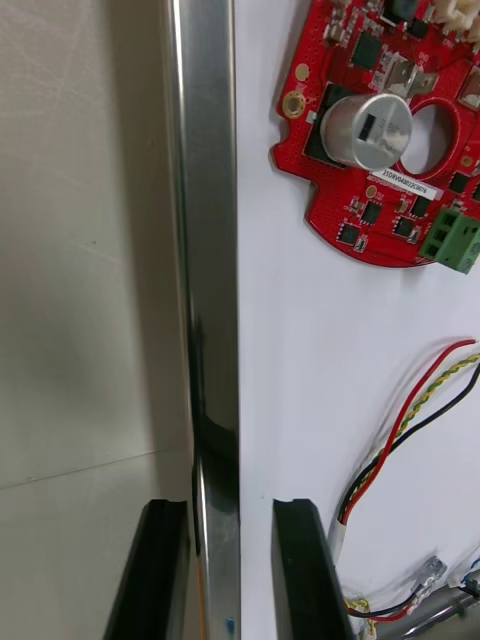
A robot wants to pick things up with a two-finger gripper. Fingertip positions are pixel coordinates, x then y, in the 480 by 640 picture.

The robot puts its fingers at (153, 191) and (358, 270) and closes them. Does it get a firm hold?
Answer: No

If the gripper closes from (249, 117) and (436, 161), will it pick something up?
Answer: Yes

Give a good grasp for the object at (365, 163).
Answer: [[338, 209], [372, 38]]

